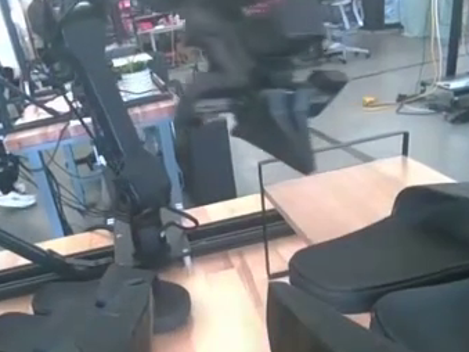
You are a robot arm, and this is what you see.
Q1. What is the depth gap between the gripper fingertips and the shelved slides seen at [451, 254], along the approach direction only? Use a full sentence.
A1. The along-axis distance from the fingertips to the shelved slides seen at [451, 254] works out to 22.0 centimetres.

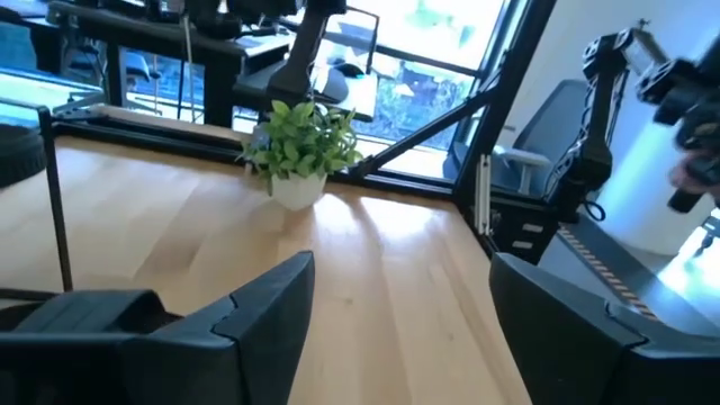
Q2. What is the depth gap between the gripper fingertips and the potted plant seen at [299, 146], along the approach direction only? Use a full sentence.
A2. The along-axis distance from the fingertips to the potted plant seen at [299, 146] works out to 40.7 centimetres.

